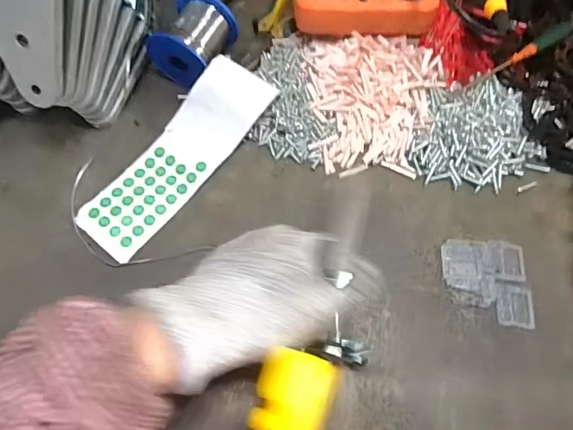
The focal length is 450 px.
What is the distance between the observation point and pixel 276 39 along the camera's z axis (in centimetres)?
44.3

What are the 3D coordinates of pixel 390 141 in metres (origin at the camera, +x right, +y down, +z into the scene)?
(0.095, -0.067, 0.414)

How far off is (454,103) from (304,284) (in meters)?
0.258

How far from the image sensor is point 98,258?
1.232 feet

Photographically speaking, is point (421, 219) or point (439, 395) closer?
point (439, 395)

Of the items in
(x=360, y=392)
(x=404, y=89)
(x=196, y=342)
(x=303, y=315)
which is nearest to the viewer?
(x=196, y=342)

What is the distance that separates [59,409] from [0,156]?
296mm

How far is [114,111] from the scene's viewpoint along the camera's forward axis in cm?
41.9

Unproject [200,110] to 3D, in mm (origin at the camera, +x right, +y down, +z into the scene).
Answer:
(-77, -93, 405)

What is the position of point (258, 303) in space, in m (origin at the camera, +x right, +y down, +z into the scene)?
(-0.015, 0.049, 0.249)

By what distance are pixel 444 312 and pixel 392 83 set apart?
212 millimetres

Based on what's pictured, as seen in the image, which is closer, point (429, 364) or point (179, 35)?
point (429, 364)

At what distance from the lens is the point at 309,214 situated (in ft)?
1.312

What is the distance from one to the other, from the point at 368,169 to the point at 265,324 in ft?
0.691

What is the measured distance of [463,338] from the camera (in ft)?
1.180

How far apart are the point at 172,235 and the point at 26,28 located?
0.183 metres

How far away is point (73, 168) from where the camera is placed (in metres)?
0.399

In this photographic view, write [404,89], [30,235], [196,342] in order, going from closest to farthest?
[196,342], [30,235], [404,89]

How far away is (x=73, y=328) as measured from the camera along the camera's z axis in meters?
0.219

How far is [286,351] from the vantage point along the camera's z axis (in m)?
0.243

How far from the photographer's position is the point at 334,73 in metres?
0.426

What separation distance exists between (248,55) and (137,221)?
19.0 cm

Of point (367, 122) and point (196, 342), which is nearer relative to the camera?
point (196, 342)
